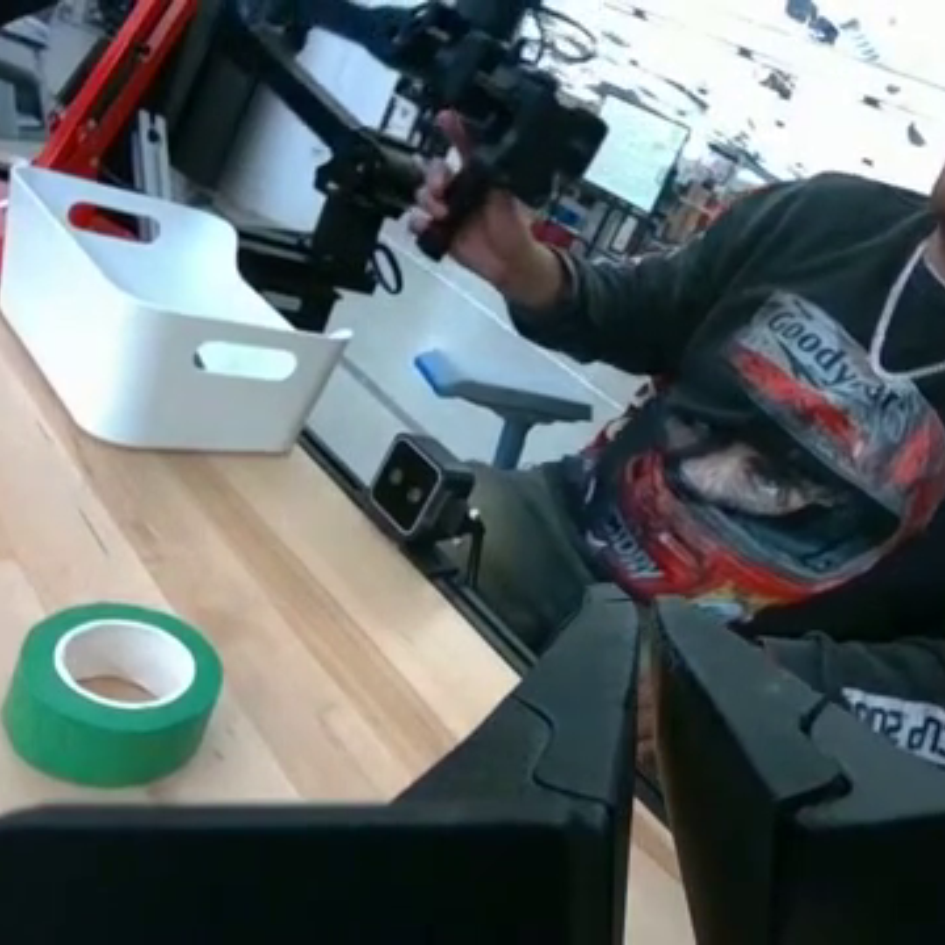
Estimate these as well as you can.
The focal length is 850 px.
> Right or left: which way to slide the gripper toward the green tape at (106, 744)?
left
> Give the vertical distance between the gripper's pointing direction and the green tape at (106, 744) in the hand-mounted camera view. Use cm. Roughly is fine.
11 down
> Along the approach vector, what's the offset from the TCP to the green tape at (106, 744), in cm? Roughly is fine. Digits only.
11
